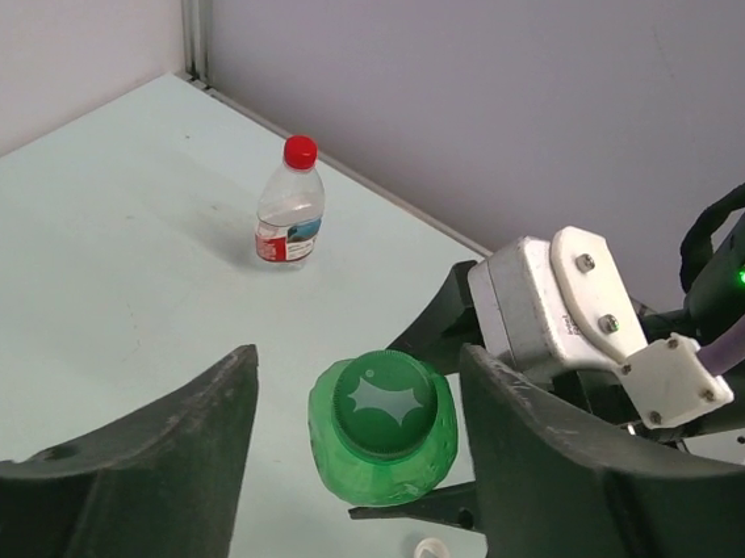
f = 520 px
Q1. farther from camera: the green bottle or the white cap seen at <431, 556>? Tell me briefly.
A1. The white cap, it's more distant.

Q2. Before I do anything, I need to know how wide the red cap seen at <300, 149> is. Tell me briefly.
A2. I'd say 0.031m.

Q3. Camera-to-red cap seen at <300, 149> range? Tell me briefly.
A3. 0.485m, roughly.

